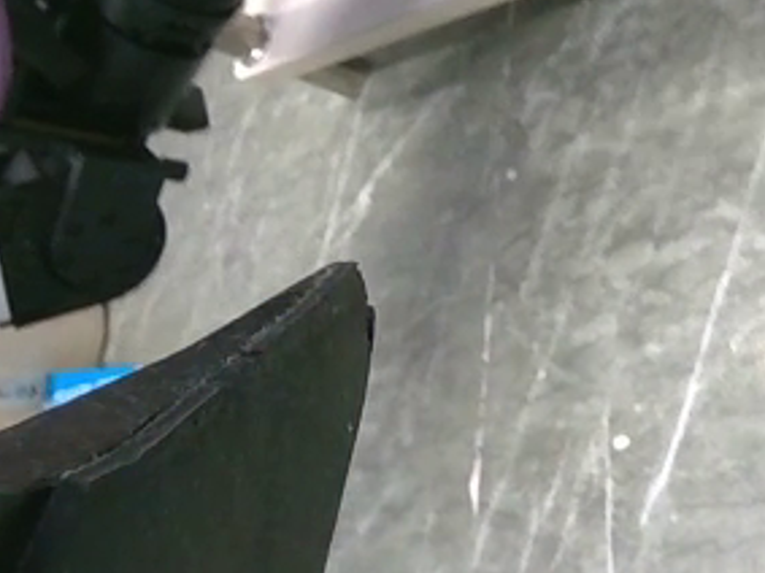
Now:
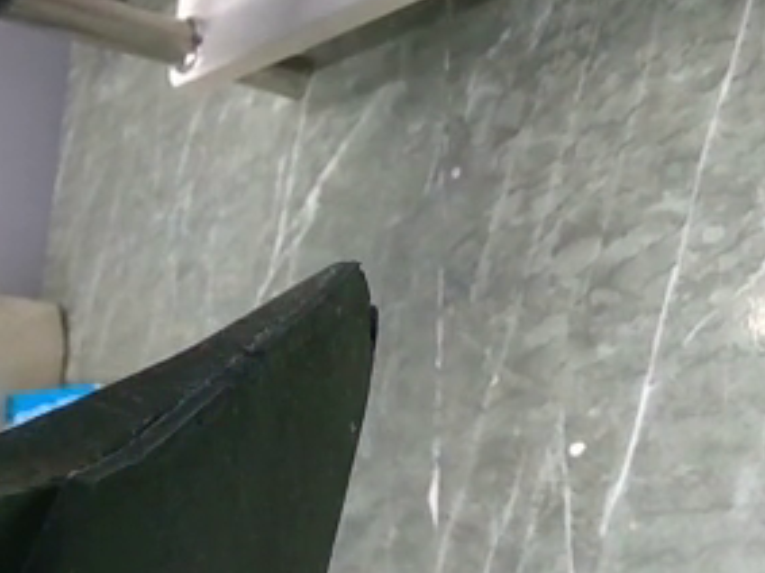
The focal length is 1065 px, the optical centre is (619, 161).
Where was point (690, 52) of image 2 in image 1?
[749, 68]
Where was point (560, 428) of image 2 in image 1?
[605, 422]
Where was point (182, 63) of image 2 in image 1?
[248, 58]
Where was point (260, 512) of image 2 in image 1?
on the gripper
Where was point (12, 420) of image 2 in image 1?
[45, 400]
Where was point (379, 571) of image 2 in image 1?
[416, 555]
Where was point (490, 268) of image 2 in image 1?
[541, 267]
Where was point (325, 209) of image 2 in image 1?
[377, 205]
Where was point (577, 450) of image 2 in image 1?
[620, 443]
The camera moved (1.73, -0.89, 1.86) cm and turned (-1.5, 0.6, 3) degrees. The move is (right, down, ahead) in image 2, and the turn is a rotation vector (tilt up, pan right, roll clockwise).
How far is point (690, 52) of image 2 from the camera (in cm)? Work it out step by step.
In image 1: (749, 68)
Lens distortion: small
With the camera's turn undone = (749, 68) rotated by (1.5, -0.6, -3) degrees = (732, 34)
Shift in x = 732 - 690 = 42 px
Pixels from centre = 732 - 619 = 113 px
Depth = (focal length * move right - pixels from centre * move ahead) / shift = (1065 * 1.73 - 113 * 1.86) / 42 = (1842.45 - 210.18) / 42 = 1632.27 / 42 = 38.9 cm
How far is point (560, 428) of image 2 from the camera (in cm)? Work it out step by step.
In image 1: (605, 422)
Lens distortion: small
With the camera's turn undone = (605, 422) rotated by (1.5, -0.6, -3) degrees = (607, 393)
Shift in x = 607 - 560 = 47 px
Pixels from centre = 607 - 619 = -12 px
Depth = (focal length * move right - pixels from centre * move ahead) / shift = (1065 * 1.73 - (-12) * 1.86) / 47 = (1842.45 - (-22.32)) / 47 = 1864.77 / 47 = 39.7 cm
